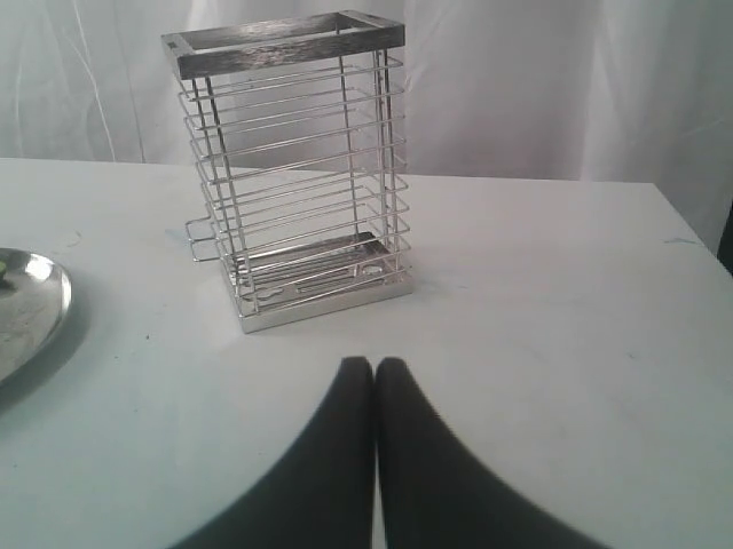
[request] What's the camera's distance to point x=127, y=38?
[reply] 79.5 centimetres
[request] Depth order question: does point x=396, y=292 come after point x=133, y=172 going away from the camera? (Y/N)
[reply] N
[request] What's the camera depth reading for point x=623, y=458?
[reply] 30.4 centimetres
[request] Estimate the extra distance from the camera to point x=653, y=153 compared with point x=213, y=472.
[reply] 42.9 centimetres
